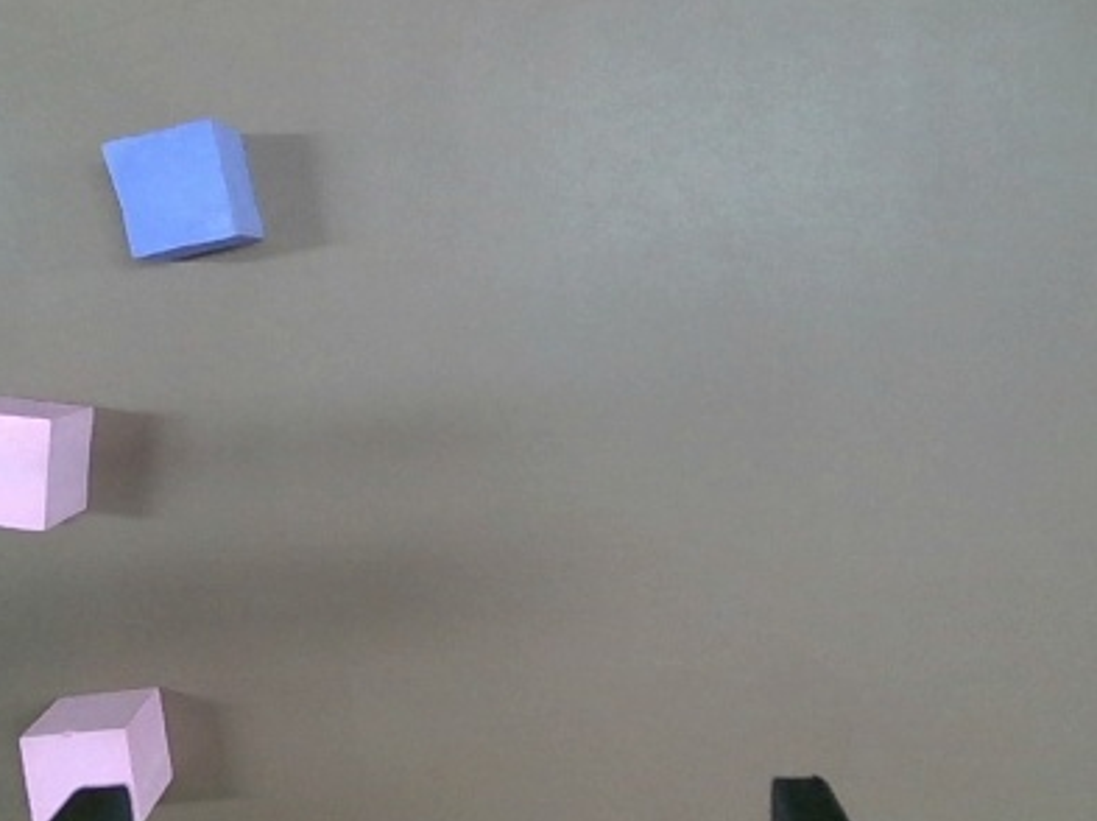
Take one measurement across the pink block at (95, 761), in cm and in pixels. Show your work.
Actual size: about 8.1 cm
Edges: (23, 769), (170, 753)
Size in the image = sqrt((170 - 23)^2 + (769 - 753)^2) = 148 px
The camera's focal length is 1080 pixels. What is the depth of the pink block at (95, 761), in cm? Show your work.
Distance = focal length * actual size / size in the image = 1080 * 8.1 / 148 = 59.1 cm
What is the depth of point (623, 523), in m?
0.640
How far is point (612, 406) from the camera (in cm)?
63.1
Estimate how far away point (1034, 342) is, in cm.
62.3
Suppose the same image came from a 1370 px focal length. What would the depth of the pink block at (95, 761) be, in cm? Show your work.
Distance = focal length * actual size / size in the image = 1370 * 8.1 / 148 = 75.0 cm
